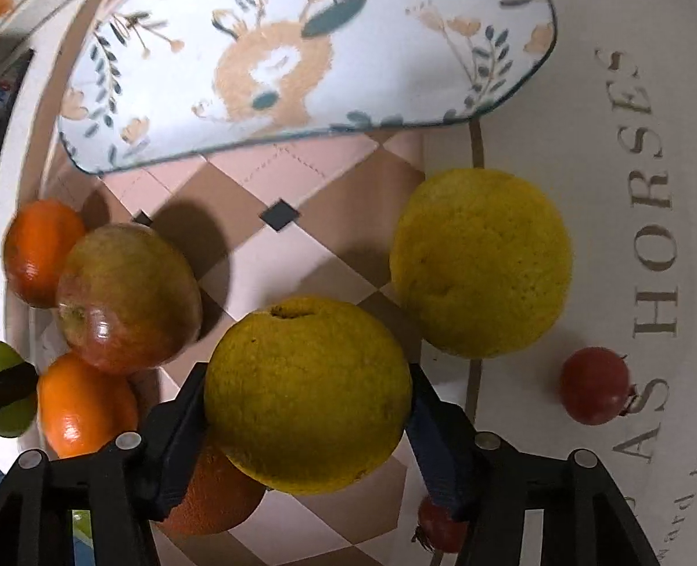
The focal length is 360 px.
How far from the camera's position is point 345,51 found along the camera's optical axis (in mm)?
129

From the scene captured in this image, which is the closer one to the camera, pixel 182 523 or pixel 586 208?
pixel 182 523

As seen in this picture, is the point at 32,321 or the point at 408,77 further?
the point at 32,321

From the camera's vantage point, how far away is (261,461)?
80 mm

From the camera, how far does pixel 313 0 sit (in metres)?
0.134

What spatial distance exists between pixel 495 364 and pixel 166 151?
0.533ft

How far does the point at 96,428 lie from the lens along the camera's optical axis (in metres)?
0.119

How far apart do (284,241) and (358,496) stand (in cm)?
10.7

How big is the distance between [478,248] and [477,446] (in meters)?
0.047

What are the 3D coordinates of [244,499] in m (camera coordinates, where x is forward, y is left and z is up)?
(0.107, 0.034, -0.077)

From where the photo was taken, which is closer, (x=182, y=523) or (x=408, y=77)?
(x=182, y=523)

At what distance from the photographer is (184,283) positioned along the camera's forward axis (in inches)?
4.94

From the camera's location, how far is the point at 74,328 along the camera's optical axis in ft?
0.326

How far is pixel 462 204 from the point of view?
0.090 metres

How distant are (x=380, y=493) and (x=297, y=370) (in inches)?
3.17

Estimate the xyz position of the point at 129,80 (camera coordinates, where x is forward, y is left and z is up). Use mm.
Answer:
(157, 125, 120)

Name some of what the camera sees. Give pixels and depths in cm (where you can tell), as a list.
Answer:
- oval deer-print tray (309, 34): 13.3 cm
- red-green apple (129, 295): 10.4 cm
- yellow citrus fruit (309, 394): 8.0 cm
- bench (686, 173)

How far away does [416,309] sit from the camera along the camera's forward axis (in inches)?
3.89
